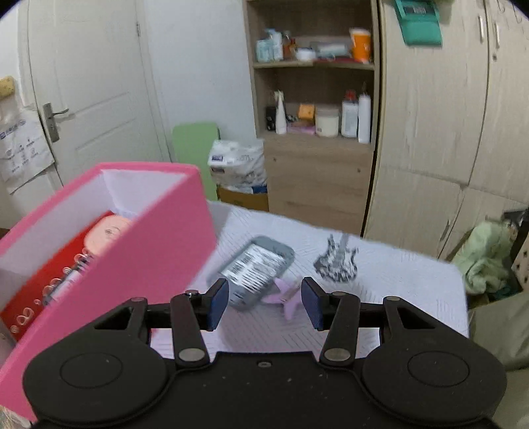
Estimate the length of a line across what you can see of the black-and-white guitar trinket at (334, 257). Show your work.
Actual span ≈ 4.3 cm
Edges: (317, 257), (355, 258)
Span in the image = √((355 - 317)² + (258 - 257)²) = 38 px
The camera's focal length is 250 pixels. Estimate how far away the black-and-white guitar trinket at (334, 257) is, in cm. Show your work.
Depth = focal length · actual span / span in the image = 250 · 4.3 / 38 = 28.3 cm
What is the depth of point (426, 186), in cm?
75.6
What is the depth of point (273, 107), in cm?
94.8
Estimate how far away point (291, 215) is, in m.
1.135
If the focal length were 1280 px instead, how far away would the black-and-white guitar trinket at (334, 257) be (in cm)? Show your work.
Depth = focal length · actual span / span in the image = 1280 · 4.3 / 38 = 144.8 cm
